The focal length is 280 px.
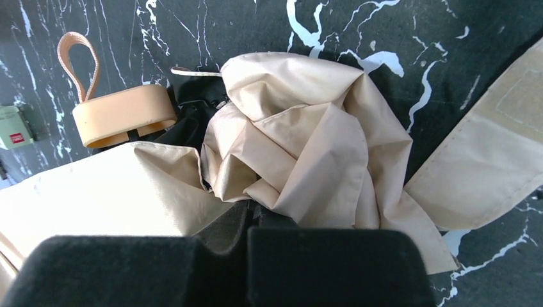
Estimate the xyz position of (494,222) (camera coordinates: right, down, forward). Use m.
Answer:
(0.081, 0.024, 0.100)

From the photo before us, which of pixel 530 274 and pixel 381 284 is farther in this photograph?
pixel 530 274

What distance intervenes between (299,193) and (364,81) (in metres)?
0.04

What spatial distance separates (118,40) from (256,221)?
0.17m

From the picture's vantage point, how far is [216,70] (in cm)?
14.7

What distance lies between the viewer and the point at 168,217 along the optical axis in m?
0.12

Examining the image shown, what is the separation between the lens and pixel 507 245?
0.10m

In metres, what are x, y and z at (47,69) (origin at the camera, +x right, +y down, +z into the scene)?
(-0.223, -0.086, 0.272)

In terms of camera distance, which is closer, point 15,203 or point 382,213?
point 382,213

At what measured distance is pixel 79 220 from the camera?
12.2 centimetres

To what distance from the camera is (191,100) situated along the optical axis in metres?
0.16

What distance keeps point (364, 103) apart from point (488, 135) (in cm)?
4.2

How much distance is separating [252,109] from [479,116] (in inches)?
2.98

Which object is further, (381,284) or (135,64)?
(135,64)

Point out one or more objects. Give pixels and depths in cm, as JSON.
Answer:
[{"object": "handle", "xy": [121, 115], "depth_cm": 15.0}, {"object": "fabric", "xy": [300, 160], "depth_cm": 9.1}]

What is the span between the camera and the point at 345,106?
0.314 feet

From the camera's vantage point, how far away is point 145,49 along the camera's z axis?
6.81 inches

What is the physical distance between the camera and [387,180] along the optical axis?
0.308 ft
